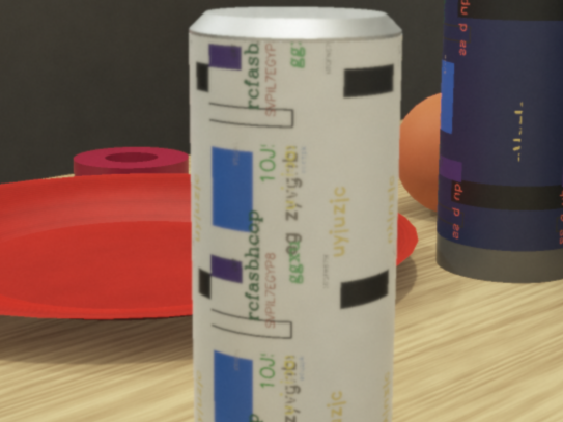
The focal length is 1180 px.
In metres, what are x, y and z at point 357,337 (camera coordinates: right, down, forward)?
(0.019, 0.031, 0.291)

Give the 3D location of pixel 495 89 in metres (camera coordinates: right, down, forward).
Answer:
(0.093, -0.053, 0.515)

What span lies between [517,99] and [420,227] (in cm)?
13.6

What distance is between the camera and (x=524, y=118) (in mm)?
514

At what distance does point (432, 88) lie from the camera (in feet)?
5.171

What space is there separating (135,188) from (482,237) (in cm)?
21.5

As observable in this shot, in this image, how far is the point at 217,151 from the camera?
28.4 centimetres

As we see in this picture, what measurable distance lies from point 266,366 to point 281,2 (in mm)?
1098

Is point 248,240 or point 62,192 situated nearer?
point 248,240

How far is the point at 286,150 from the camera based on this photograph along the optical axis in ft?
0.905

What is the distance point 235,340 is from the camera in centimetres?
29.1

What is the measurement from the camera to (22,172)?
114.5 centimetres

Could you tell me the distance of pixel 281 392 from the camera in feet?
0.950

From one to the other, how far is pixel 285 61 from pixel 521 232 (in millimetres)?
280

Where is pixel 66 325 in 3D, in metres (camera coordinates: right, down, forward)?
(-0.085, 0.045, 0.475)

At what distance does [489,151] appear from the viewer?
52.2 centimetres

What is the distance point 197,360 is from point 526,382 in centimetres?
15.5

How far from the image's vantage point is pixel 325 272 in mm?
283

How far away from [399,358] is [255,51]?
19.6 cm
